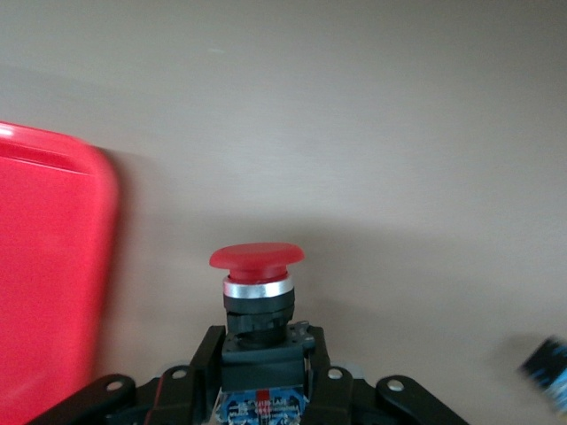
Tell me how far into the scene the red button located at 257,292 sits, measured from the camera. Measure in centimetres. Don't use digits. Thirteen centimetres
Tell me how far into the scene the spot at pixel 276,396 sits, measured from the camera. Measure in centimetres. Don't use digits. Thirteen centimetres
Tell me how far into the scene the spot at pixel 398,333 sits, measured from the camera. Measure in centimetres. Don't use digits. Twenty-five centimetres
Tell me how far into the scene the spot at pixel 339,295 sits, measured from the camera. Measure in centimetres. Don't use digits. Twenty-five centimetres
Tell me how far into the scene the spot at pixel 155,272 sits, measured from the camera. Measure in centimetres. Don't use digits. Twenty-five centimetres
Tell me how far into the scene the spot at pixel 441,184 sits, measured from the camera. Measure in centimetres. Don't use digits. Twenty-four centimetres
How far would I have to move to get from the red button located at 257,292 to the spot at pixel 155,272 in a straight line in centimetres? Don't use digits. Fifteen centimetres
